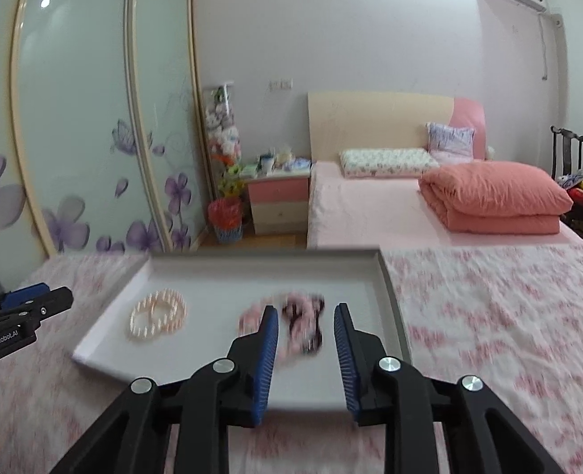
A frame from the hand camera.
Operator: What distance is there between the point at (497,51) and the point at (229,143)? Use centimetres. A rough figure will do. Don't use digits.
Robot: two hundred forty-nine centimetres
Operator: Who's closer to the camera, the point at (497,51) or the point at (256,340)?
Robot: the point at (256,340)
Operator: What's the depth of the point at (457,177) in this frame? Use centimetres. A rough figure will do. Don't use digits.
Robot: ninety-nine centimetres
Operator: Need the farther of the point at (391,285) and the point at (207,124) from the camera.
Robot: the point at (207,124)
Operator: For the log: distance between the point at (256,340) and the point at (207,124)? Use centimetres. A rough figure will do. Don't use digits.
Robot: two hundred ten centimetres
Operator: Need the farther of the point at (419,191) and the point at (229,143) from the camera.
Robot: the point at (229,143)
